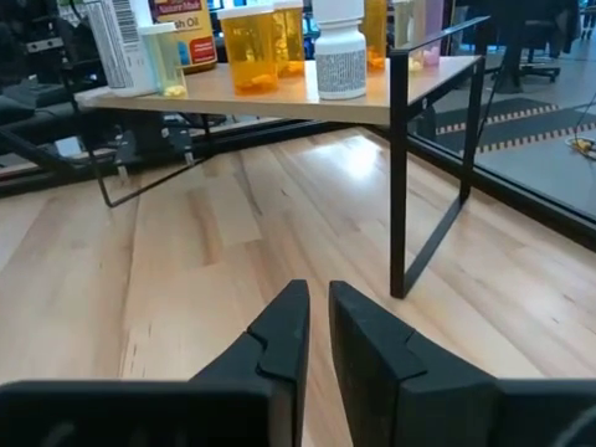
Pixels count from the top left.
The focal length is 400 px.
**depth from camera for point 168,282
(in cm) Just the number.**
36.5

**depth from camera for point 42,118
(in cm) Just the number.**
81.8

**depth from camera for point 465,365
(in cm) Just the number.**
6.3

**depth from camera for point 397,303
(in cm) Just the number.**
31.4

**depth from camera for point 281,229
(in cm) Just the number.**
43.3

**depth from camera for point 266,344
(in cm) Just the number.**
6.8

